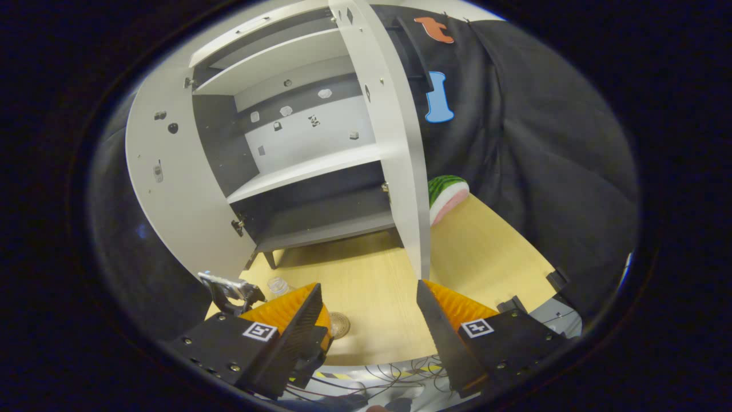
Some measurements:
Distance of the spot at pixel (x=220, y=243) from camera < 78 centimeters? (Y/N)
Y
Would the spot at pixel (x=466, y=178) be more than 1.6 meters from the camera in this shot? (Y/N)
N
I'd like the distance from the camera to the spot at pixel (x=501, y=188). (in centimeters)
The spot at pixel (x=501, y=188) sits about 82.2 centimeters away.
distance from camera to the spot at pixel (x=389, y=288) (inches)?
Around 17.1 inches.
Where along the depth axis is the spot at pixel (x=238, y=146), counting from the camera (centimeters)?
53.2 centimeters or so.
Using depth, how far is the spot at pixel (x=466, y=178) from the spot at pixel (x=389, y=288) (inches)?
My estimate is 28.9 inches.
